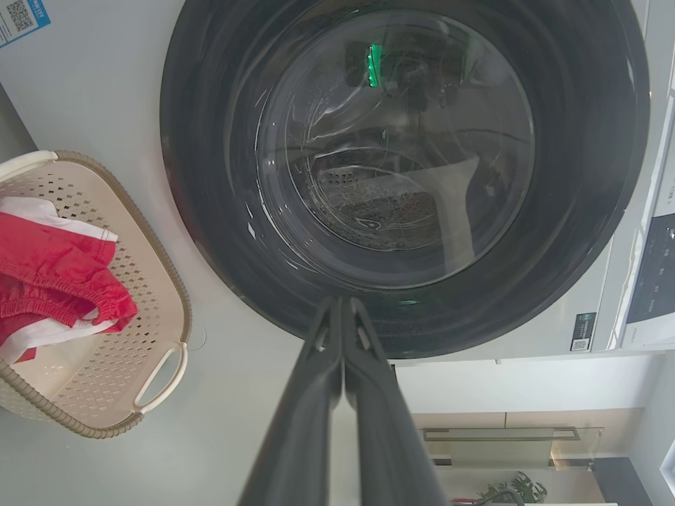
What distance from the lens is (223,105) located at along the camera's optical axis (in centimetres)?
32.9

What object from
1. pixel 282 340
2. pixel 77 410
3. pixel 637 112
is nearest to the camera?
pixel 637 112

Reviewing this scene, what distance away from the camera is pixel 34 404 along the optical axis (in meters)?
0.279

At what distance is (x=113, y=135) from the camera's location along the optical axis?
0.375 metres

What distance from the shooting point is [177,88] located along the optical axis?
31.1 cm

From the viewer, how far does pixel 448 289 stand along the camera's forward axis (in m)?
0.386

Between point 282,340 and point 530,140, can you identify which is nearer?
point 530,140

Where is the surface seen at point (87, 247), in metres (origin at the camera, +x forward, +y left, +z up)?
(0.372, 0.276, 0.006)

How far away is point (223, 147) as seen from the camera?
13.59 inches

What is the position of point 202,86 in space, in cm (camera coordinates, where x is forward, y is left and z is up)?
(31.3, 12.5, 15.5)

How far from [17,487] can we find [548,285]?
0.620 m

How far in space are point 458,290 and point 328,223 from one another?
7.08 inches

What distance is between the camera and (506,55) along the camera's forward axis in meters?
0.300

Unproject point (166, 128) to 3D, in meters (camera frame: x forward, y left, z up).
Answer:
(0.326, 0.164, 0.119)

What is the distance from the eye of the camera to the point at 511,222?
1.205ft

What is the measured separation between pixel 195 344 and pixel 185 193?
0.289m

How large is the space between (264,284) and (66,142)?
28.4 cm

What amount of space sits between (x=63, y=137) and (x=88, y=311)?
0.703ft

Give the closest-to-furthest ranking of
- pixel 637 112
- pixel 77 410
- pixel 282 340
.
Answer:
pixel 637 112
pixel 77 410
pixel 282 340

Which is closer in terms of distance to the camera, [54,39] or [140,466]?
[54,39]

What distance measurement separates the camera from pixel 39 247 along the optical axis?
32.1 centimetres

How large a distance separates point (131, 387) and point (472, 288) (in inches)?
15.90
